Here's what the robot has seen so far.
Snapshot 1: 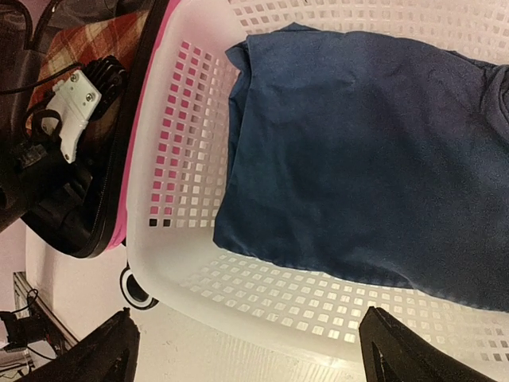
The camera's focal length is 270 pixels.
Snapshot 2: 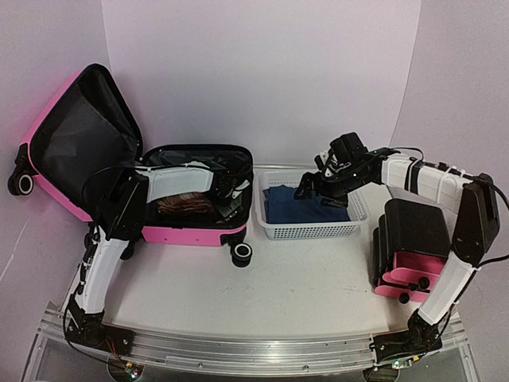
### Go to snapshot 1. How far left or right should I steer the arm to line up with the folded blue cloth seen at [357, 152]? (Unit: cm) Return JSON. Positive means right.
{"right_cm": 8.8}

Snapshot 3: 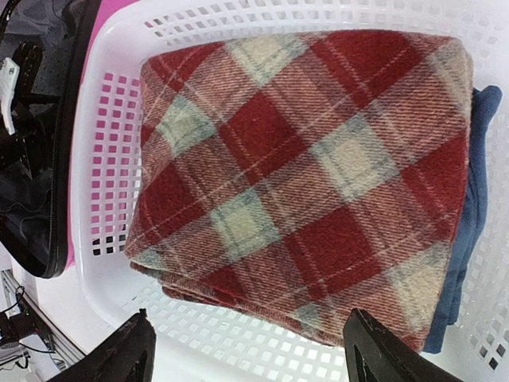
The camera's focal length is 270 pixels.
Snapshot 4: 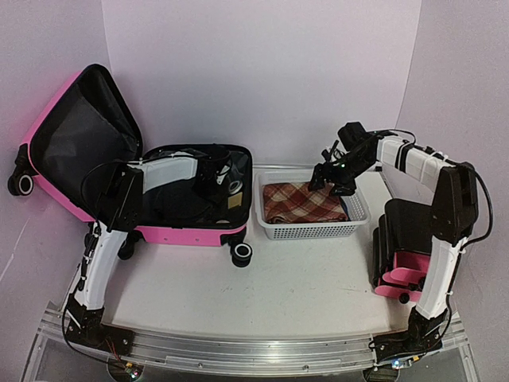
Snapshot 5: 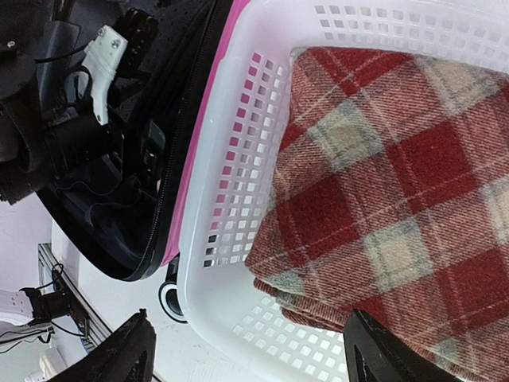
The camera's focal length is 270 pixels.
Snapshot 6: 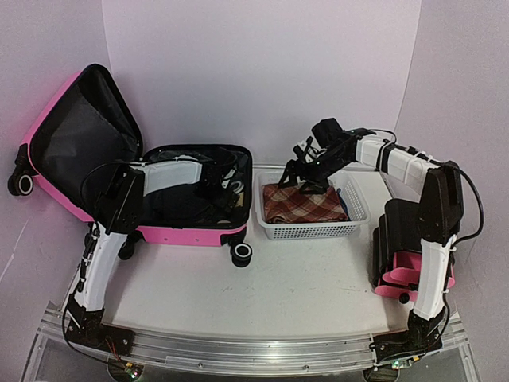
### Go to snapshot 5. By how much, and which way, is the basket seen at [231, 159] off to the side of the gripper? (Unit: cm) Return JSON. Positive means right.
{"right_cm": -1.3}

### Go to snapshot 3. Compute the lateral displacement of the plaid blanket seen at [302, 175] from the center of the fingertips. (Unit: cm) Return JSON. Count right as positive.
{"right_cm": 3.5}

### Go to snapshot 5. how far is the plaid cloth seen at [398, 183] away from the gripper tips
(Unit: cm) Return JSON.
{"result_cm": 13.3}

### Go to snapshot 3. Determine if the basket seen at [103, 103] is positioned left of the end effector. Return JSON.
{"result": true}

